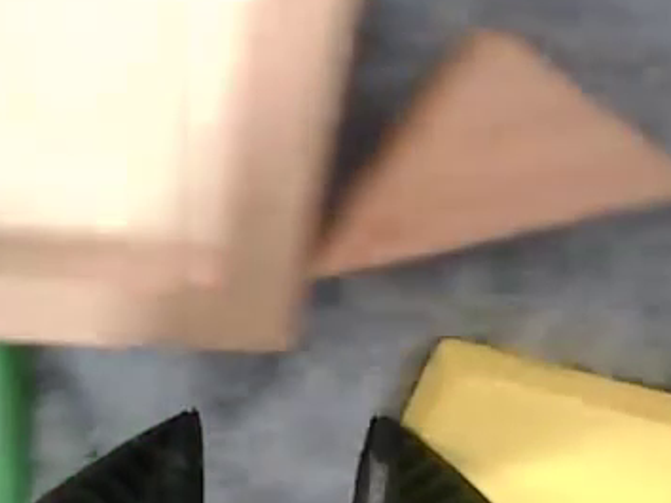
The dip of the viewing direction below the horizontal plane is 60 degrees.
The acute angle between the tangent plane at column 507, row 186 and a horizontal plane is 3 degrees.
